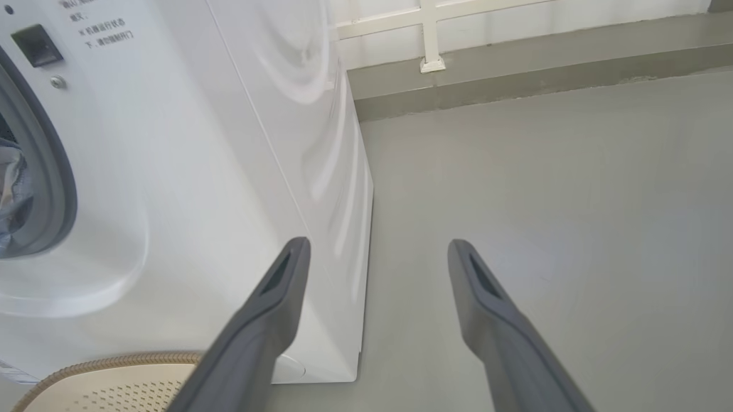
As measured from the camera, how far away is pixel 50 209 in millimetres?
281

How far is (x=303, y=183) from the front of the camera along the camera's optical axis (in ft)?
1.068

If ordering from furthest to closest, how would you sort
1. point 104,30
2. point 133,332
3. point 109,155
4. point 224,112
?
point 133,332 > point 109,155 > point 224,112 > point 104,30

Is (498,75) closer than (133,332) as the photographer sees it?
No

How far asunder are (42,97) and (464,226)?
1.893 feet

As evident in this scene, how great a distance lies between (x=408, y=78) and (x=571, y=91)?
440 millimetres

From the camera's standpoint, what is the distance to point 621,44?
2.973 feet

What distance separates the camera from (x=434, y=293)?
53.9 cm

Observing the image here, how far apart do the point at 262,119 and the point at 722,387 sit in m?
0.542

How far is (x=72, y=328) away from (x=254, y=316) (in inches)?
17.43

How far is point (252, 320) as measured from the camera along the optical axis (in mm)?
74

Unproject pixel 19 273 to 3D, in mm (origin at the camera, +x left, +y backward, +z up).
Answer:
(356, -348, -69)

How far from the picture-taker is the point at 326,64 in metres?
0.451

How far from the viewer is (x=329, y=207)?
40.0cm

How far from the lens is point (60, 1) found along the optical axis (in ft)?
0.514

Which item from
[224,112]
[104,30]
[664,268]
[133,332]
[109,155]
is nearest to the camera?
[104,30]

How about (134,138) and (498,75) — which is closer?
(134,138)

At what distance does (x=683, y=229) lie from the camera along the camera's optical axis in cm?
52.8

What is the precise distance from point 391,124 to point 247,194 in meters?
0.798

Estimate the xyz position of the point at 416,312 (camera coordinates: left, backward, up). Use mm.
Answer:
(-74, -520, -158)

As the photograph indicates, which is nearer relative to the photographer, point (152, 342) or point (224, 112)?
point (224, 112)

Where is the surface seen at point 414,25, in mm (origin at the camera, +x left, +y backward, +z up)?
(-124, -895, 471)

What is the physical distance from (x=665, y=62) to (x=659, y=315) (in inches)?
30.04
